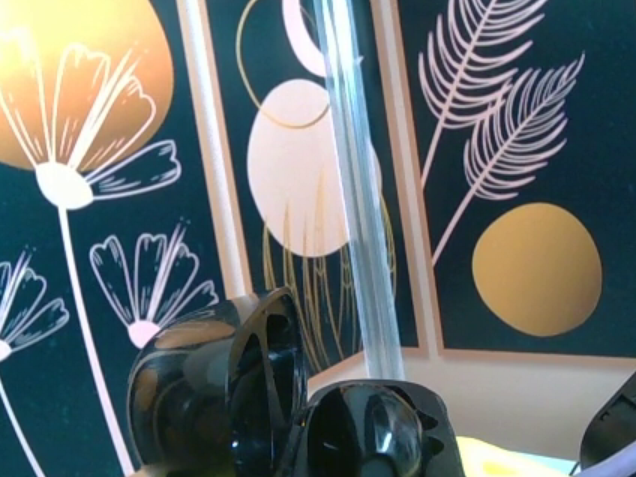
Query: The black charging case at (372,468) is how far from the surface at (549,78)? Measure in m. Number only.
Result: 0.749
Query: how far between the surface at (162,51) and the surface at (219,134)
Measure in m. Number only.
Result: 0.111
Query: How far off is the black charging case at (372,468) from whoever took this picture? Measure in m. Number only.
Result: 0.061
